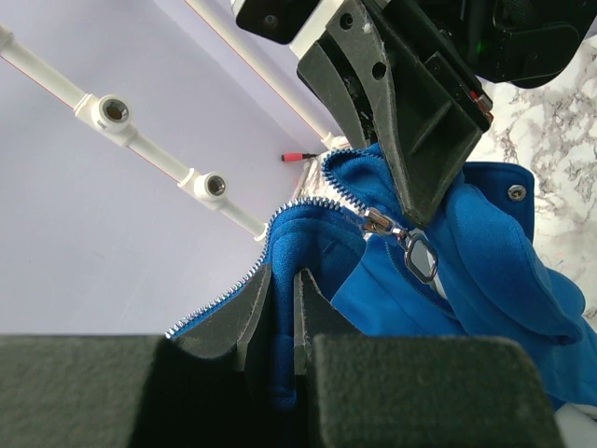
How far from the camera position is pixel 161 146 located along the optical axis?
0.751m

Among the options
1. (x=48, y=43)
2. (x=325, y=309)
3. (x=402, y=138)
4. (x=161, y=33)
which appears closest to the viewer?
(x=325, y=309)

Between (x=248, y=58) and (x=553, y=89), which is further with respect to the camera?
(x=248, y=58)

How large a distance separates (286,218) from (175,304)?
638 millimetres

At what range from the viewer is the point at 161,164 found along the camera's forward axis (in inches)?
19.34

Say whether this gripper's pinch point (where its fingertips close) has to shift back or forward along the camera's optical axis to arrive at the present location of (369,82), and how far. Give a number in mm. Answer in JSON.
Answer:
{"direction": "forward", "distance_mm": 35}

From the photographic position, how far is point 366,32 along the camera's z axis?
18.1 cm

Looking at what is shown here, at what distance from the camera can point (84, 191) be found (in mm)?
629

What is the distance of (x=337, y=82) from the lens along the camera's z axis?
0.662 feet

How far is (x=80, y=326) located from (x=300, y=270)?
0.597 m

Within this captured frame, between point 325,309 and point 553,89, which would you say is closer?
point 325,309

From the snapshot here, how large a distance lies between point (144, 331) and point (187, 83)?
0.540 metres

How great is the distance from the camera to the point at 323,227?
0.138 m

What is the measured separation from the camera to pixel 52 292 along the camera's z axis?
1.873 ft

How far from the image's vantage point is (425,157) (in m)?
0.179

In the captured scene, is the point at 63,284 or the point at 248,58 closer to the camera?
the point at 63,284

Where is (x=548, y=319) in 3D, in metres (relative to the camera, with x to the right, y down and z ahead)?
(0.120, 0.044, 0.176)

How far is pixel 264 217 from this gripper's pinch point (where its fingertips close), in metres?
0.770

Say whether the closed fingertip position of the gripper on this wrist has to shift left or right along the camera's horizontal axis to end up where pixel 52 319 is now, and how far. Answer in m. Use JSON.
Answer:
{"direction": "left", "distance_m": 0.382}

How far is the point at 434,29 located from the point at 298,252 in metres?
0.150

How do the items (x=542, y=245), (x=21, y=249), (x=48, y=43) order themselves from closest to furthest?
(x=542, y=245)
(x=21, y=249)
(x=48, y=43)

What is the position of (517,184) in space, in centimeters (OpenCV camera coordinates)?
(15.2, -3.1, 25.6)

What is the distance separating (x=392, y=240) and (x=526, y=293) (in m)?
0.067

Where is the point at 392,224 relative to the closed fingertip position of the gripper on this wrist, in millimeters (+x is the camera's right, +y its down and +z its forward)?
(46, -21, 11)

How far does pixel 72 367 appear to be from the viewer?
0.107 ft

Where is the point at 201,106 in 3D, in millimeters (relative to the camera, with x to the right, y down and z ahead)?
(-231, -279, 836)

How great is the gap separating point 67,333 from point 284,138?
68.3 centimetres
